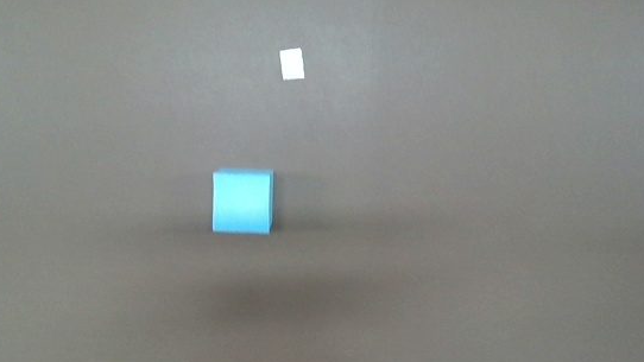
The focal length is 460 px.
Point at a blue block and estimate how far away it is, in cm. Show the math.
Position in the image: (241, 202)
Endpoints: (241, 232), (244, 168)
Apparent span = sqrt((244 - 241)^2 + (232 - 168)^2) = 64 px
Physical span ≈ 6.6 cm
Depth = focal length * physical span / apparent span = 460 * 6.6 / 64 = 47.4 cm
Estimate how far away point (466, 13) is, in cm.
48.6
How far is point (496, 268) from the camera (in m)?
0.539
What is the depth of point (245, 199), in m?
0.470
